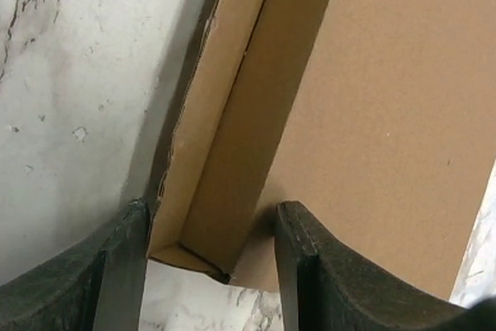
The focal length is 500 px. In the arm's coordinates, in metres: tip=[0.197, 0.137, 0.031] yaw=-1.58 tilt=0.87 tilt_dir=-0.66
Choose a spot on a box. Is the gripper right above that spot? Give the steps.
Box: at (372, 27)
Going straight down, the gripper lands at: (206, 207)
Offset right in the picture ≈ 0.054 m
Offset up in the picture ≈ 0.052 m
Picture right, in the arm's axes = (cos(yaw), sin(yaw)) = (cos(-1.58), sin(-1.58)) = (-0.009, -1.000)
Picture up, in the arm's axes = (-sin(yaw), cos(yaw)) = (1.000, -0.009)
Move = offset right × picture right + offset up × picture up = 0.054 × (-0.009, -1.000) + 0.052 × (1.000, -0.009) = (0.052, -0.054) m
Goal = tip + move = (0.197, 0.137) + (0.052, -0.054) = (0.249, 0.083) m
Length of the move = √(0.052² + (-0.054)²) = 0.075 m
Lined up (within 0.02 m)? 0.075 ≥ 0.02, so no
